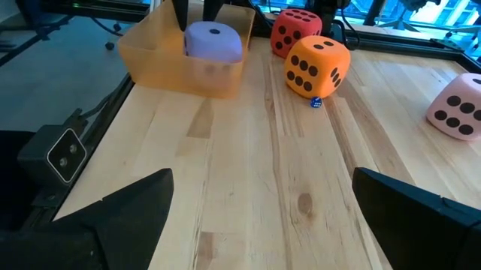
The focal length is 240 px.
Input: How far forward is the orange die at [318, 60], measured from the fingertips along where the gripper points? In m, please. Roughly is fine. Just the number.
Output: 0.29
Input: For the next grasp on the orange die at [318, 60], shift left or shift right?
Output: right
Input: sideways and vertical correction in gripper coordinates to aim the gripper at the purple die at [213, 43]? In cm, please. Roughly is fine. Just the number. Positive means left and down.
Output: [6, -5]
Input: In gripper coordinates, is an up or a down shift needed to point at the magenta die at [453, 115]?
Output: down
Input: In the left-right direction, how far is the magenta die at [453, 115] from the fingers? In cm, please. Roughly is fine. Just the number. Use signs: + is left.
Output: -31
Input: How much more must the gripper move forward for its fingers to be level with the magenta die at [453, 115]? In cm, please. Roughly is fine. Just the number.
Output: 26
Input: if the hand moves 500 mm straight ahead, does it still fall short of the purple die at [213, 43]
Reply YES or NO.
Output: NO
